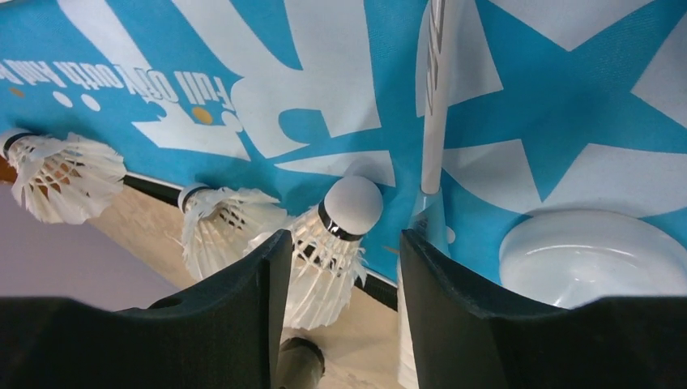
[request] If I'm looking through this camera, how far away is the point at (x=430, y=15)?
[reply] Approx. 9.9 centimeters.
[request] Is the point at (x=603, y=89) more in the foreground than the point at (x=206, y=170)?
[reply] Yep.
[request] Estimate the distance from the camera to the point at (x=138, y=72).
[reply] Approx. 17.4 centimeters.
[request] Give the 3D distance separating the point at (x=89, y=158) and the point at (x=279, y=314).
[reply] Approx. 22.1 centimeters.
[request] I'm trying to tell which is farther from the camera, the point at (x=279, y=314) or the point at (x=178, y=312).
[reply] The point at (x=279, y=314).
